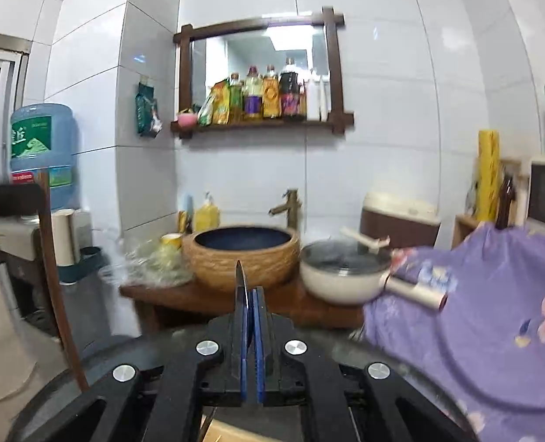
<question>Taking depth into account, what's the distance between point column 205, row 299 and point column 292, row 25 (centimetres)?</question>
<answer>Close to 113.4 cm.</answer>
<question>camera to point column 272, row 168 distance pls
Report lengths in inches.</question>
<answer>Close to 43.6 in.</answer>
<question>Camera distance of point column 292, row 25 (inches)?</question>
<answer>Point column 292, row 25 sits about 36.8 in away.</answer>
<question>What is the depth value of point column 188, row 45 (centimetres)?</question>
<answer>Somewhere near 101.5 cm.</answer>
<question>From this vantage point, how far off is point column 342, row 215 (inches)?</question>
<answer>43.0 in from the camera.</answer>
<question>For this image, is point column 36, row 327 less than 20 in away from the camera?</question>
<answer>no</answer>
